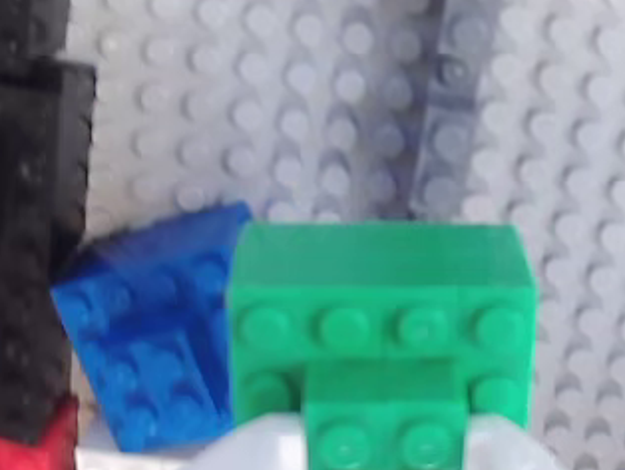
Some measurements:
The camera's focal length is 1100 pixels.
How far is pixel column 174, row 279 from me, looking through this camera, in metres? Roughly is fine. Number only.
0.17
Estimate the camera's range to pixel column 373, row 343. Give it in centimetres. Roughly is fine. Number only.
12
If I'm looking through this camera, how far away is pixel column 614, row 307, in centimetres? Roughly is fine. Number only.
19
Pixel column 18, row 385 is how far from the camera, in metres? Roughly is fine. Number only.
0.18
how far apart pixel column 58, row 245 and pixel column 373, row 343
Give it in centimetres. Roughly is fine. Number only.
8
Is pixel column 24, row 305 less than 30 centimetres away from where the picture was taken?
yes
